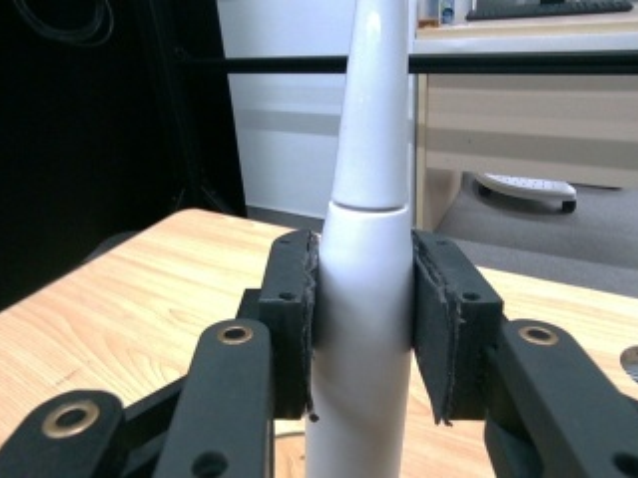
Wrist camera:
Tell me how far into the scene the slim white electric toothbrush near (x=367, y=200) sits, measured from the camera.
3 in
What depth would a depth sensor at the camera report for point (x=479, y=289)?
3 in
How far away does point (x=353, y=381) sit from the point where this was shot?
4 in
